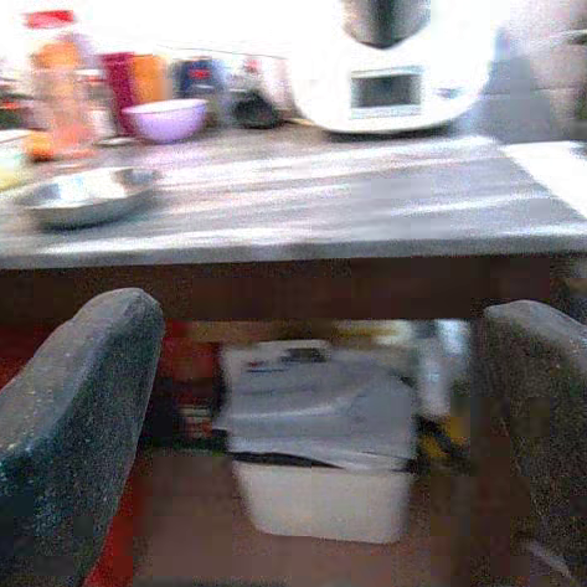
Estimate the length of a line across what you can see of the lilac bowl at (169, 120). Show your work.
Real size ≈ 13.2 cm
Opposite edges: (134, 126), (205, 116)
Size in pixels = √((205 - 134)² + (126 - 116)²) = 72 px
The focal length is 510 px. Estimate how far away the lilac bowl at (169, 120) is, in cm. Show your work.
Depth = focal length · real size / size in pixels = 510 · 13.2 / 72 = 93.5 cm
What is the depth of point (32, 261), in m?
0.487
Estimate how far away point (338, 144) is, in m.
0.773
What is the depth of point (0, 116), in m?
1.002
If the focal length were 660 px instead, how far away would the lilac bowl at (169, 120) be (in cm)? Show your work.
Depth = focal length · real size / size in pixels = 660 · 13.2 / 72 = 121.0 cm
